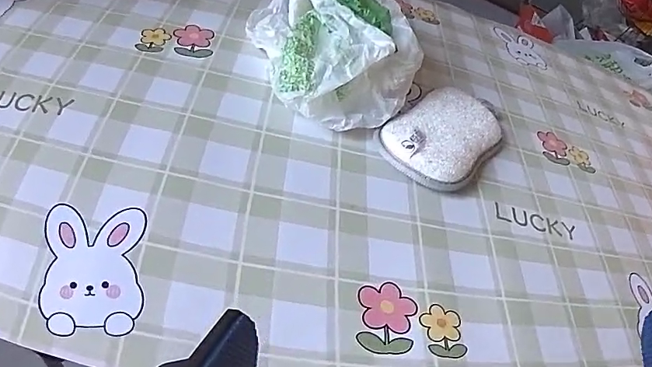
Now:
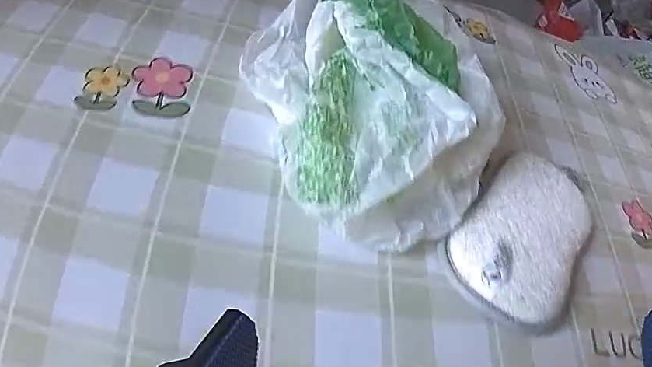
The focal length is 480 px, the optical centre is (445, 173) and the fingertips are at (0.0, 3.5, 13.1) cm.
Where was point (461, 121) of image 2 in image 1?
[384, 46]
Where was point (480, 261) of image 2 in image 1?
[401, 139]
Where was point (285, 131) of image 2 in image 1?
[273, 60]
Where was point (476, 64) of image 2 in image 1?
[405, 22]
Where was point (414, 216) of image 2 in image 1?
[357, 111]
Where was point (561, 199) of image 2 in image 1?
[473, 115]
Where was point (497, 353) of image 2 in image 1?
[414, 201]
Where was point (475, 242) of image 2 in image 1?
[399, 130]
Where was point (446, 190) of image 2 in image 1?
[378, 94]
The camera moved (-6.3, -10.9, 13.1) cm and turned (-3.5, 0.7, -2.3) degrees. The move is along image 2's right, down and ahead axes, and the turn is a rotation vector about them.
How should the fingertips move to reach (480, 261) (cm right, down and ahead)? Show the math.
In image 1: (401, 139)
Lens distortion: small
Corrected for the turn = (401, 139) rotated by (3.5, -0.7, 2.3) degrees = (397, 107)
Parallax in y = 107 - 261 = -154 px
Pixels from centre = 107 - 173 = -66 px
Depth = (focal length × move down - pixels from centre × move ahead) / parallax = (480 × (-10.9) - (-66) × 13.1) / (-154) = (-5232 - (-864.6)) / (-154) = -4367.4 / (-154) = 28.4 cm
Right of the camera = (x - centre x) × depth / focal length = (480 - 445) × 28.4 / 480 = 2.1 cm
Down from the camera = (y - centre y) × depth / focal length = (261 - 173) × 28.4 / 480 = 5.2 cm
From the fingertips = (right, down, depth) - fingertips = (2.1, 5.2, 28.4) - (0.0, 3.5, 13.1) = (2.1, 1.7, 15.3) cm
Between the fingers? no
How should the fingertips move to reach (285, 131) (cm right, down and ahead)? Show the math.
In image 1: (273, 60)
Lens distortion: too large to triangulate
Depth ≈ 26.1 cm
Right of the camera ≈ -9.1 cm
Down from the camera ≈ -2.4 cm
From the fingertips = (right, down, depth) - fingertips = (-9.1, -2.4, 26.1) - (0.0, 3.5, 13.1) = (-9.1, -5.9, 13.0) cm
Between the fingers? no
